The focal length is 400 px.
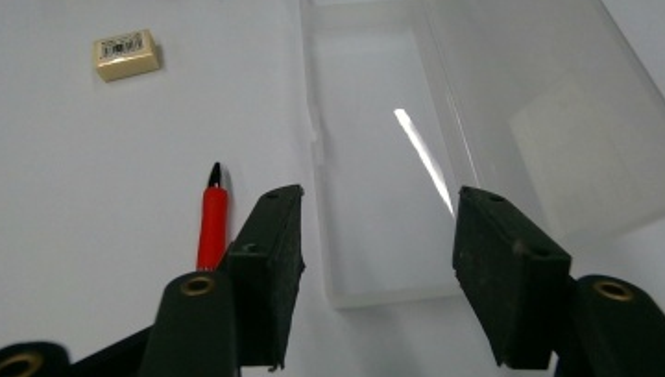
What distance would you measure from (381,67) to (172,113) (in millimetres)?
121

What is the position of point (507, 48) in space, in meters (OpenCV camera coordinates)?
(0.076, -0.061, 0.172)

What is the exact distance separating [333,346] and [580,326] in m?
0.116

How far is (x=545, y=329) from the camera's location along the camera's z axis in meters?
0.071

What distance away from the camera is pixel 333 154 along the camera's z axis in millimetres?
207

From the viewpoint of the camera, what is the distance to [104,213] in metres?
0.195

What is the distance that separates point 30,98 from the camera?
0.232 meters

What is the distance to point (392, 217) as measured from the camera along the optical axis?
0.189 meters

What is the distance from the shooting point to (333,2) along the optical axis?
264 millimetres

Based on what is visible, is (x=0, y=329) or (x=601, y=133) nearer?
(x=601, y=133)

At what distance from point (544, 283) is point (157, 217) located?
0.173 meters

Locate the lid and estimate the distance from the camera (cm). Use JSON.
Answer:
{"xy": [575, 122], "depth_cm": 13.8}

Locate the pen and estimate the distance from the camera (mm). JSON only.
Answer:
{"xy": [215, 230], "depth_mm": 179}

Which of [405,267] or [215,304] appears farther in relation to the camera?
[405,267]

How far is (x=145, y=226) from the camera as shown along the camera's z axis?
0.191m

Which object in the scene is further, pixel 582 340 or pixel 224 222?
pixel 224 222

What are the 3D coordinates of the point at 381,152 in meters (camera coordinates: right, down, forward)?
(0.025, -0.019, 0.207)

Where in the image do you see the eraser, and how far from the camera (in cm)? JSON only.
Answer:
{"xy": [126, 54], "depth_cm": 22.9}

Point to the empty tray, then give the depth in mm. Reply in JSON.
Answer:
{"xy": [383, 150], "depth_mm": 207}

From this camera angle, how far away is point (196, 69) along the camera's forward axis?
0.239 m

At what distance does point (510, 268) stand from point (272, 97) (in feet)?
0.592
